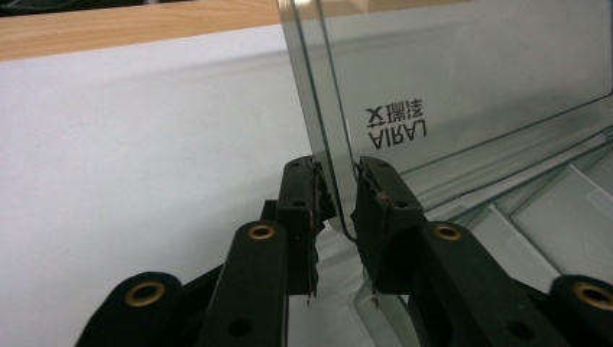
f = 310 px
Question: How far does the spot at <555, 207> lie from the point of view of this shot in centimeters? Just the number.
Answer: 13

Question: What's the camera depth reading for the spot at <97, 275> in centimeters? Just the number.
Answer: 12

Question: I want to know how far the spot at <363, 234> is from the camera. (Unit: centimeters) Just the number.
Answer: 9

